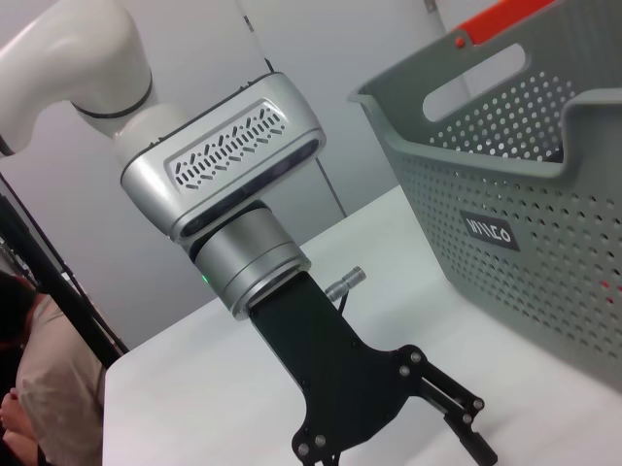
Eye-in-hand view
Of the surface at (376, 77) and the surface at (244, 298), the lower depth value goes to the surface at (244, 298).
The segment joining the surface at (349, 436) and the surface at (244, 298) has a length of 9.4 centimetres.
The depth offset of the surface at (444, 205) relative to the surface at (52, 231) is -41.2 centimetres.
